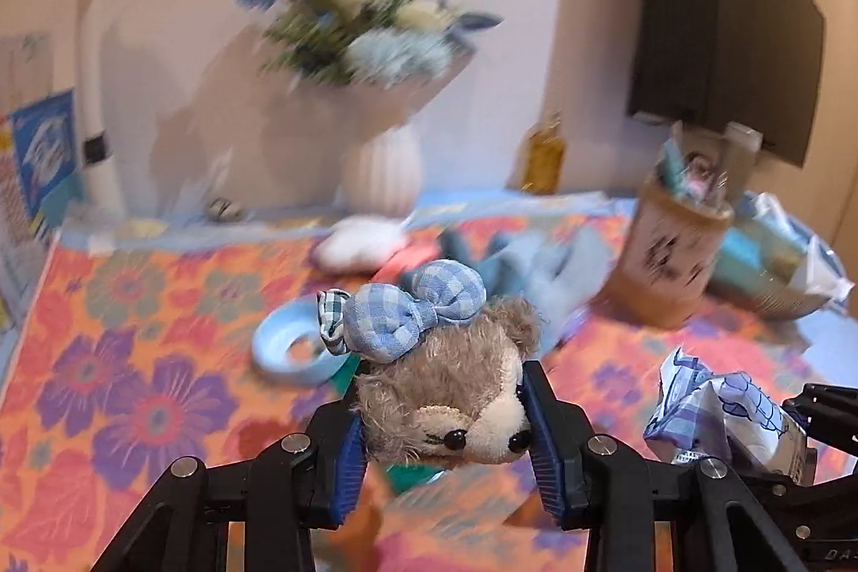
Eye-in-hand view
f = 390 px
Q1. If the floral cloth at [131, 374] were pushed to the left in the image, would it end up nearer the photo's centre?
a. no
b. yes
A1. a.

Q2. Towing the small plush at [362, 244] and the gingham bow at [379, 323] away from the lens together, is the gingham bow at [379, 323] the trailing one?
a. no
b. yes
A2. b.

